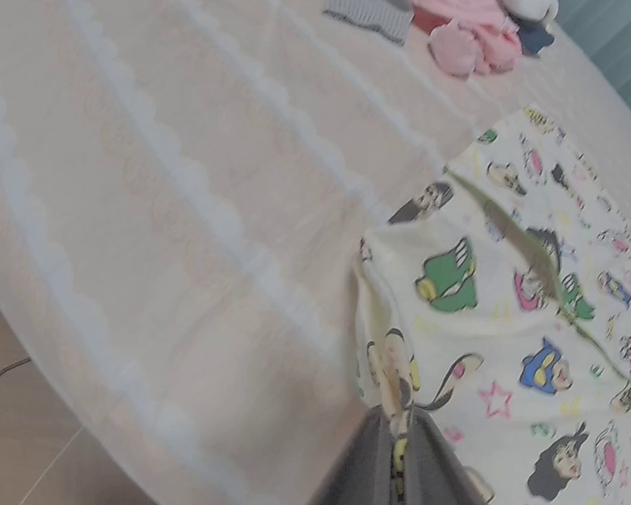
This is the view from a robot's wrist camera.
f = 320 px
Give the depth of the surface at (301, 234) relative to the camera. about 166 millimeters
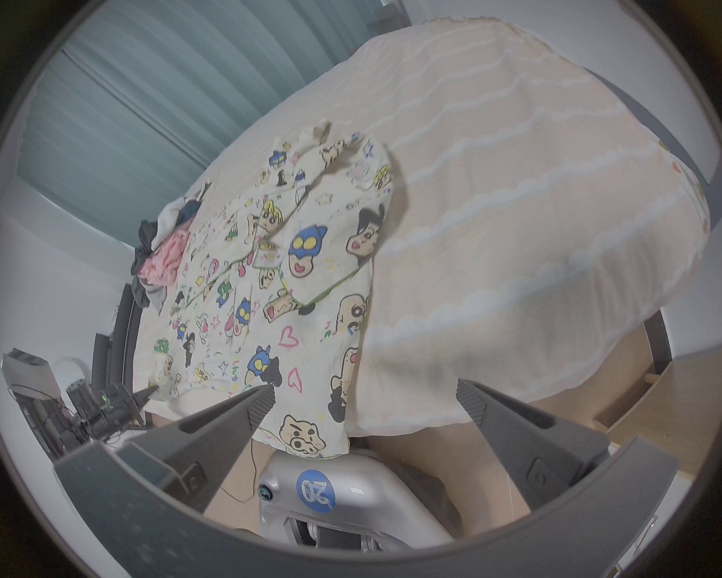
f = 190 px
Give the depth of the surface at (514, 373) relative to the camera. about 108 millimeters
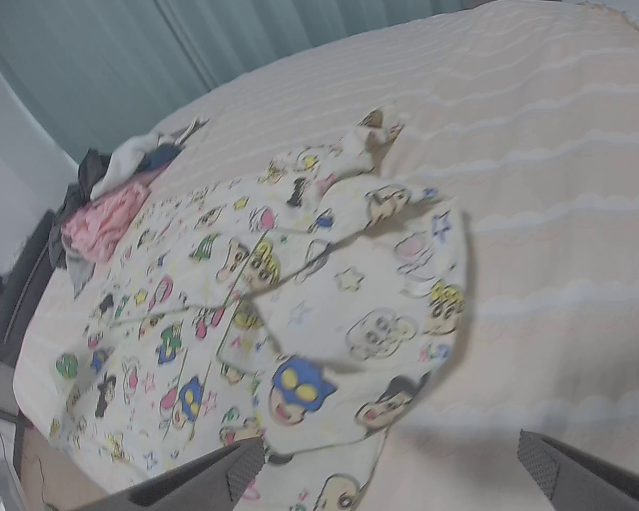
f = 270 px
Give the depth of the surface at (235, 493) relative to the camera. about 67 millimeters
